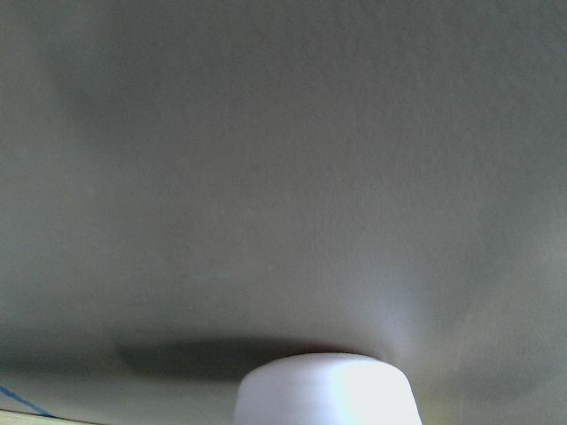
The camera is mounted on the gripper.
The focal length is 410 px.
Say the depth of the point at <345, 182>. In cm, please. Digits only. 7.2
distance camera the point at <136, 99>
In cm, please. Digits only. 6.3
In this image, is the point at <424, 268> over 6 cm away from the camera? Yep.
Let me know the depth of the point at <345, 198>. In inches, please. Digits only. 3.0
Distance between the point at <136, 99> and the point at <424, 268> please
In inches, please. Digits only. 2.7
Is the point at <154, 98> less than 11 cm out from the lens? Yep.
